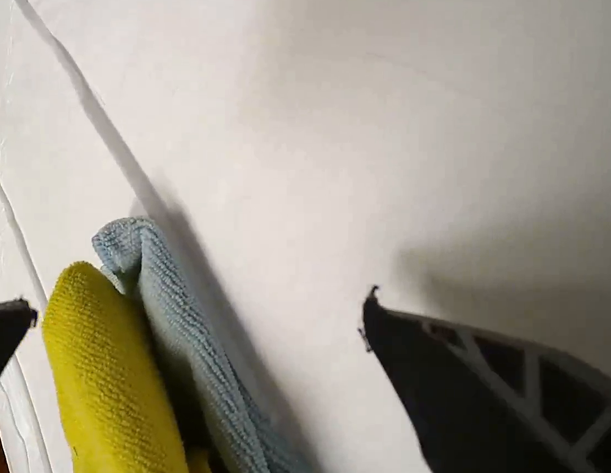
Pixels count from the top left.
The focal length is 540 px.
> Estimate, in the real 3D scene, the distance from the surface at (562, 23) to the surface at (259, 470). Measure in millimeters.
151 millimeters
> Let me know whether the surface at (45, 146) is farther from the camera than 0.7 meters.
no
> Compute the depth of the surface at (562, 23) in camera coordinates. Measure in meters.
0.098 meters
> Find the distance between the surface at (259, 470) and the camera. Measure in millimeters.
176 millimeters
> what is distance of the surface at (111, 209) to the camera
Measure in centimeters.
27.4 centimeters
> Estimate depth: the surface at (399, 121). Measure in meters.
0.129 meters
